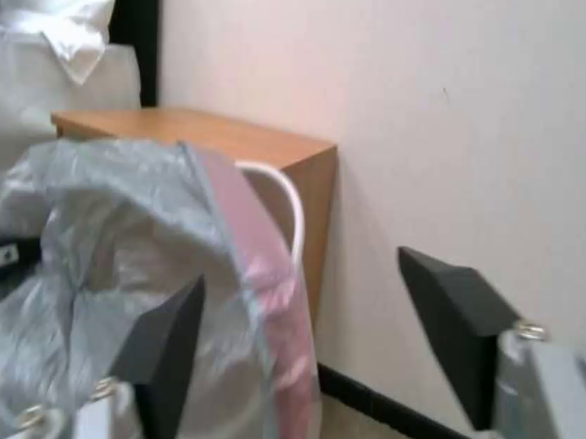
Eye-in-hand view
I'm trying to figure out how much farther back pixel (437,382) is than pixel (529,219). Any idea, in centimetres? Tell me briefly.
Estimated 11.1 cm.
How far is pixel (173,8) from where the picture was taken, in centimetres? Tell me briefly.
Roughly 80.5 cm from the viewpoint.
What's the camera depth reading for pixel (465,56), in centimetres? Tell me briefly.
Estimated at 58.2 cm.
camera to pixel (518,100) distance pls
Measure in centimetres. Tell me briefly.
56.2 cm, roughly.
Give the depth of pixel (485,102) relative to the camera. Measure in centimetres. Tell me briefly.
Looks like 58.2 cm.
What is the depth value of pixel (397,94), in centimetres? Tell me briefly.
The camera is 63.7 cm from pixel (397,94).
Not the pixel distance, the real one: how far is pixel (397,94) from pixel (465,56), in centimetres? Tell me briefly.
My estimate is 11.6 cm.
